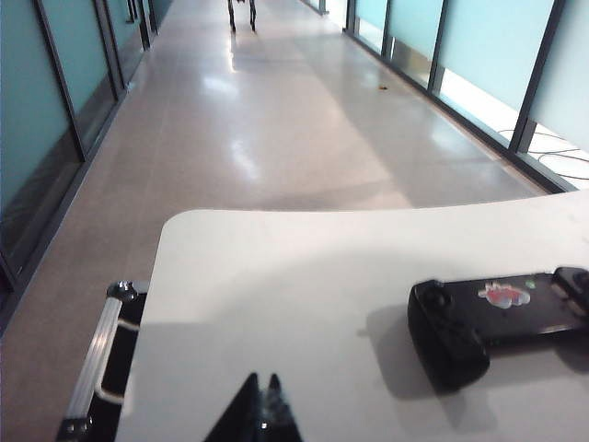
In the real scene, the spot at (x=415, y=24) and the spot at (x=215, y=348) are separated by 11.7 feet, point to point.
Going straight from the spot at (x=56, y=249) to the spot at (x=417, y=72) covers 9.8 feet.
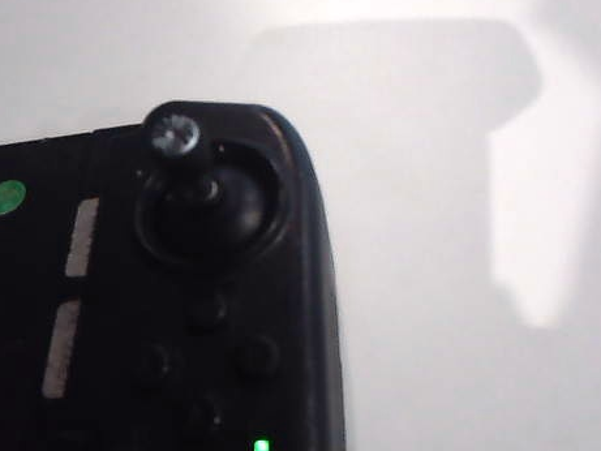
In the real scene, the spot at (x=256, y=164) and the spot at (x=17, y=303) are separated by 0.2 feet, point to point.
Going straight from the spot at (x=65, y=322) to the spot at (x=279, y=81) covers 0.3 feet.
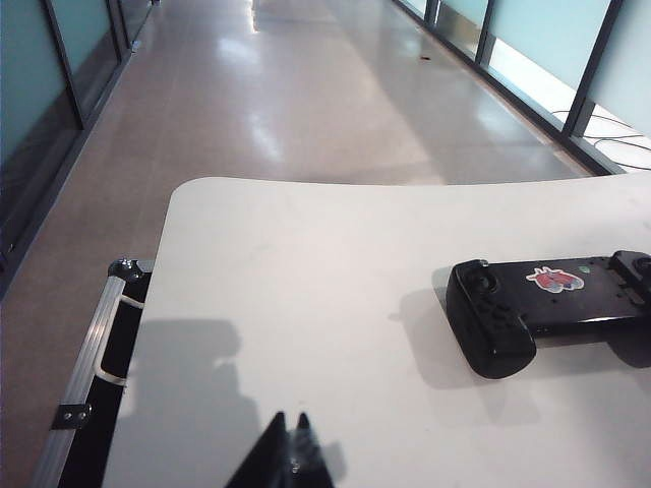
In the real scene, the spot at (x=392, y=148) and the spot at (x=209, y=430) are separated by 6.7 feet, point to point.
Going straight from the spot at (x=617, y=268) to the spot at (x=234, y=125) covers 7.0 feet.
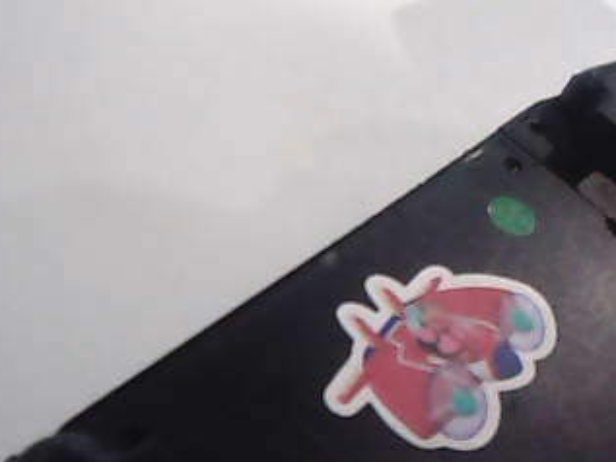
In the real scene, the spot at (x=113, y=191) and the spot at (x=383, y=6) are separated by 0.4 feet, point to point.
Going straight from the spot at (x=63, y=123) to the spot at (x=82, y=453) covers 0.3 feet.
